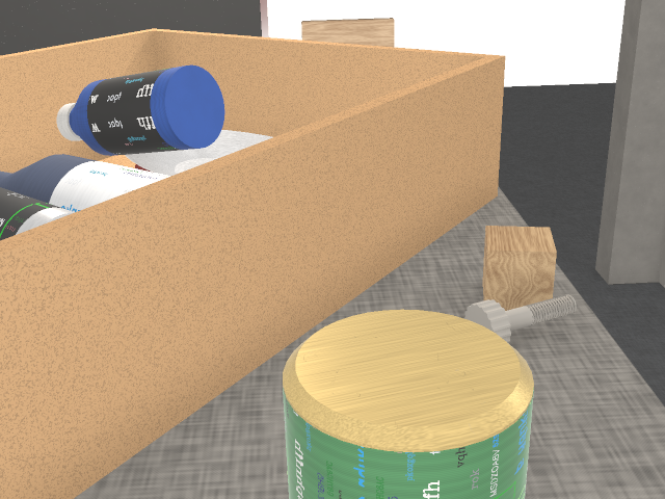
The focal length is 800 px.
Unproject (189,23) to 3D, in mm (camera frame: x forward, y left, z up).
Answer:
(1757, 312, 494)

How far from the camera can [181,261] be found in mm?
378

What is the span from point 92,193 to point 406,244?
216 millimetres

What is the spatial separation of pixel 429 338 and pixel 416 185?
12.77 inches

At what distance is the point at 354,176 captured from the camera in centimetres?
49.3

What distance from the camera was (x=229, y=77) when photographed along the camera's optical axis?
0.809 meters

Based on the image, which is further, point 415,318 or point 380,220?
point 380,220

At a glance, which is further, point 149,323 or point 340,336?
point 149,323

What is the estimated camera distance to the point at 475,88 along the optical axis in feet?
2.020

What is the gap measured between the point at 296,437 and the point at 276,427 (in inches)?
6.77

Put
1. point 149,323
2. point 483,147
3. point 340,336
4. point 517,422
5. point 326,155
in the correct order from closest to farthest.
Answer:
point 517,422
point 340,336
point 149,323
point 326,155
point 483,147

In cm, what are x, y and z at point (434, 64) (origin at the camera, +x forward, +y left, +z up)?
(67.7, -8.6, 15.5)

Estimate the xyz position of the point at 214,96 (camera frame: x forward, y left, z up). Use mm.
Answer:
(581, 85, 111)

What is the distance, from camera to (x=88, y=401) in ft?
1.138

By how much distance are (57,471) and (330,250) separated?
0.686 feet

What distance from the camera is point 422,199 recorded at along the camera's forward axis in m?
0.578

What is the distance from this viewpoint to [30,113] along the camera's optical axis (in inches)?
29.23

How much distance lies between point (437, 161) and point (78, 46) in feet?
1.287

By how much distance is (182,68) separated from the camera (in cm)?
55.5

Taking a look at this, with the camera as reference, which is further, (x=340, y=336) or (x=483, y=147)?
(x=483, y=147)

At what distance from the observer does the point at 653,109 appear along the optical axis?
220.6 centimetres

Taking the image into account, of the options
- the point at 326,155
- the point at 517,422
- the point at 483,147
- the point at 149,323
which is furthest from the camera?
the point at 483,147

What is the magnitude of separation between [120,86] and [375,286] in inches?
9.17
